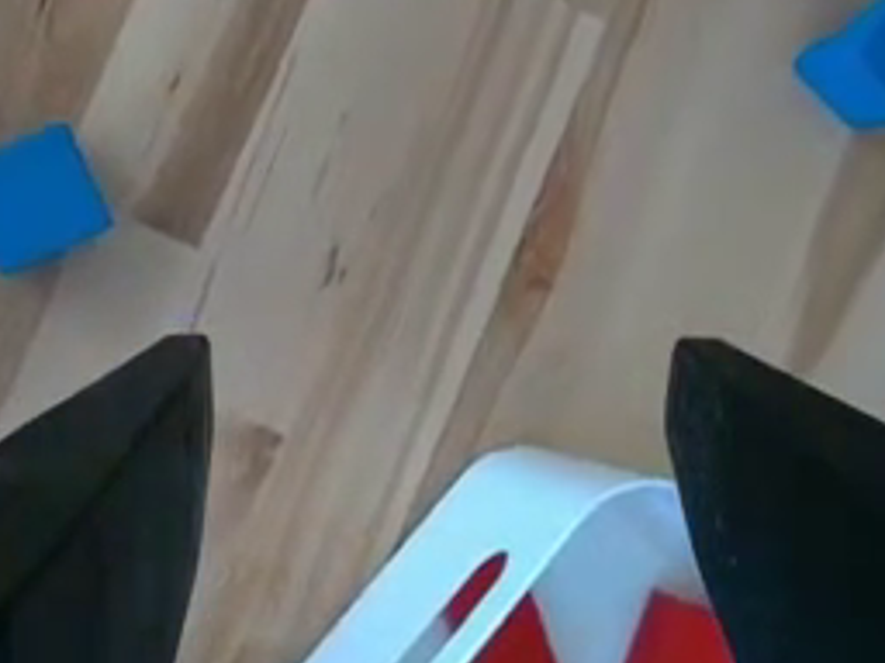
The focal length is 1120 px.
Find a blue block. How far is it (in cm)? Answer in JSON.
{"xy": [29, 191], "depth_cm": 28.7}
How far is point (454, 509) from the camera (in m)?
0.332
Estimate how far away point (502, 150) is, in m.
0.343
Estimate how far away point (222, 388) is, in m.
0.322
